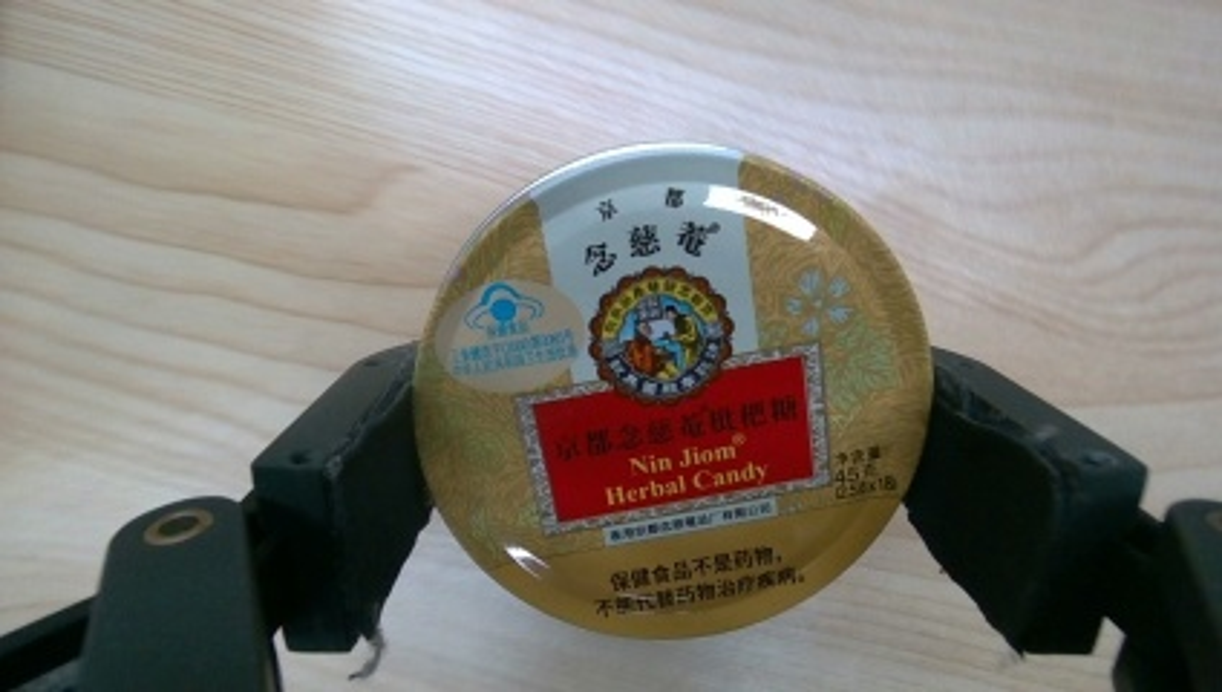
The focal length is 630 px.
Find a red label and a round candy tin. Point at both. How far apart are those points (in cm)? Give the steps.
Red label: pixel (638, 454), depth ~ 8.1 cm
Round candy tin: pixel (675, 379), depth ~ 7.9 cm
Difference across the image ~ 1.1 cm
Depth difference = 8.1 - 7.9 = 0.2 cm
Straight-line distance = sqrt(difference across the image**2 + depth difference**2) = sqrt(1.1**2 + 0.2**2) = 1.1 cm
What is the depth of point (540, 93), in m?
0.129
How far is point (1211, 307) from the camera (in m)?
0.135
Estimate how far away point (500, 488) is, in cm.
8.2
